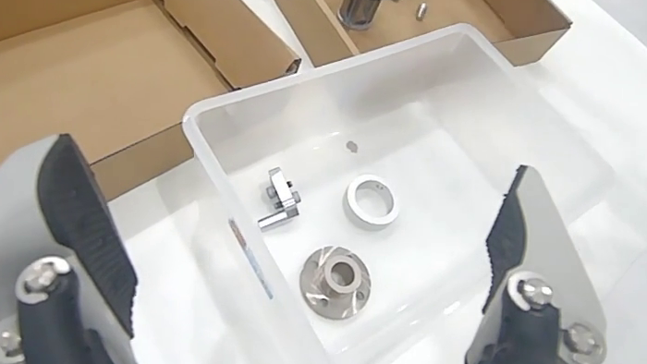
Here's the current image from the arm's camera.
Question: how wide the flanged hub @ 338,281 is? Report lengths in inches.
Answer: It's about 2.3 in across.

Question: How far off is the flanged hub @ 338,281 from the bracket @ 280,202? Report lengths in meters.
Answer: About 0.078 m apart.

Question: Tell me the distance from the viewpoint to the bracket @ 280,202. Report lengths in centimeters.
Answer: About 36.9 cm.

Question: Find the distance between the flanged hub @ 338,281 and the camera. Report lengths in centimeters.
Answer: About 34.8 cm from the camera.

